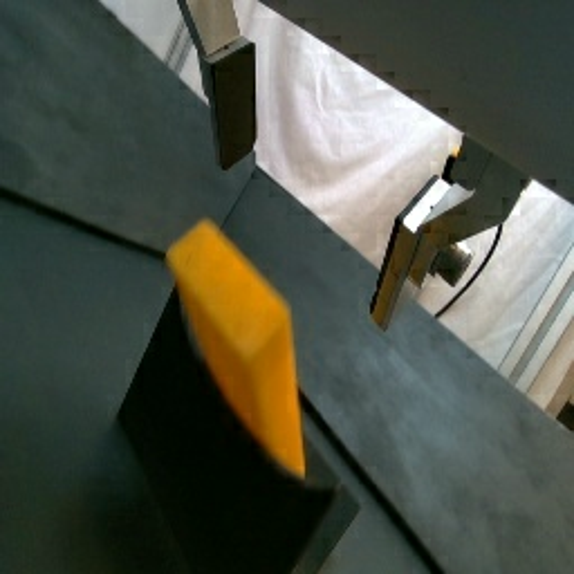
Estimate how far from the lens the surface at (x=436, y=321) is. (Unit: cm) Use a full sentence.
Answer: The surface at (x=436, y=321) lies at roughly 45.9 centimeters from the camera.
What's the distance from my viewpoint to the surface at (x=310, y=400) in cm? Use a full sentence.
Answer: Relative to the camera, the surface at (x=310, y=400) sits at a depth of 39.2 centimeters.
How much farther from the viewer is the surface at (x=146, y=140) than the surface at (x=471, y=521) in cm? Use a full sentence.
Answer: Behind the surface at (x=471, y=521), at a greater camera distance, sits the surface at (x=146, y=140), by 10.9 centimeters.
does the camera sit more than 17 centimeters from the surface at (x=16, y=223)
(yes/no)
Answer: Yes
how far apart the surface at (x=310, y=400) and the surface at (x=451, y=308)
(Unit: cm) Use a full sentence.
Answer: The surface at (x=451, y=308) lies at a distance from the surface at (x=310, y=400) of about 28.8 centimeters.
